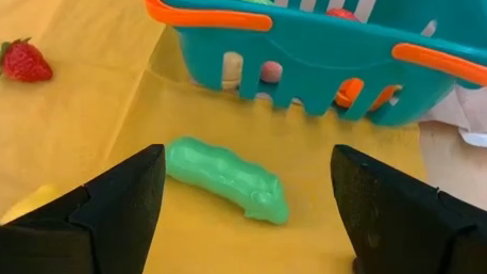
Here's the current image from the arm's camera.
I need the length of the green pod. In cm, please. Round it. Leave out the unit. 8
Would a ruler show the green pod as wider than 4.5 cm? no
